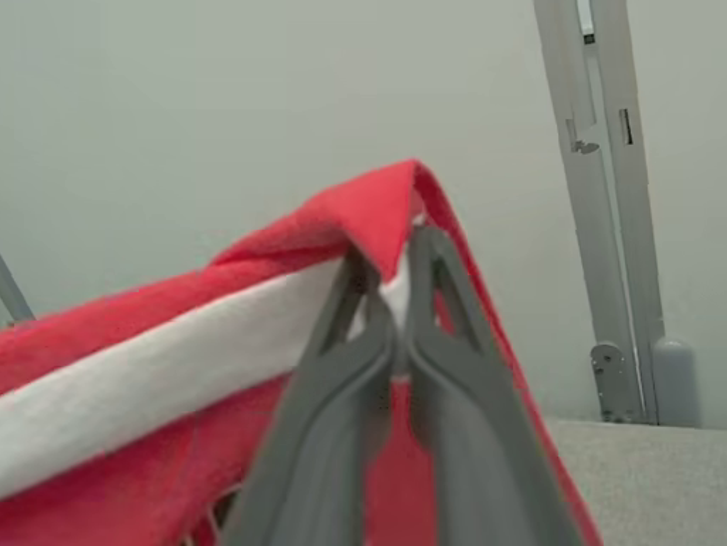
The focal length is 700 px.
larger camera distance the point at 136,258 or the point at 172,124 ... point at 136,258
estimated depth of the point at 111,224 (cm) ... 103
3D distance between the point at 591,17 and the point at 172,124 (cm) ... 53
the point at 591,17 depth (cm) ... 60
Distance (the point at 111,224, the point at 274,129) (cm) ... 36
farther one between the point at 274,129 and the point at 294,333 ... point at 274,129
